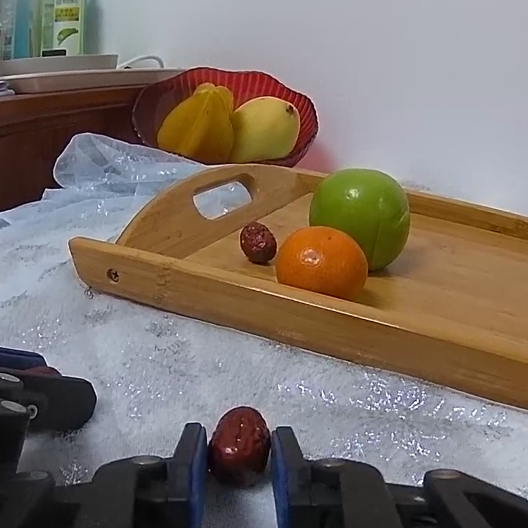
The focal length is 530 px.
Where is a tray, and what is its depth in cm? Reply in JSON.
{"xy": [486, 307], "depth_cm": 26.0}
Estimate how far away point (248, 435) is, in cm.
14.7
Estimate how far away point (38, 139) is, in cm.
50.1
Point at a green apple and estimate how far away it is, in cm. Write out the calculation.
Position in the image: (365, 205)
Edges: (323, 179), (405, 242)
Span in the image = √((405 − 323)² + (242 − 179)²) = 103 px
Actual span ≈ 5.8 cm
Depth = focal length × actual span ÷ span in the image = 530 × 5.8 ÷ 103 = 29.8 cm
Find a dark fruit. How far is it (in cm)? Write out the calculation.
Position in the image: (236, 456)
Edges: (231, 486), (247, 406)
Span in the image = √((247 − 231)² + (486 − 406)²) = 82 px
Actual span ≈ 2.4 cm
Depth = focal length × actual span ÷ span in the image = 530 × 2.4 ÷ 82 = 15.5 cm
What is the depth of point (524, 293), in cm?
28.0
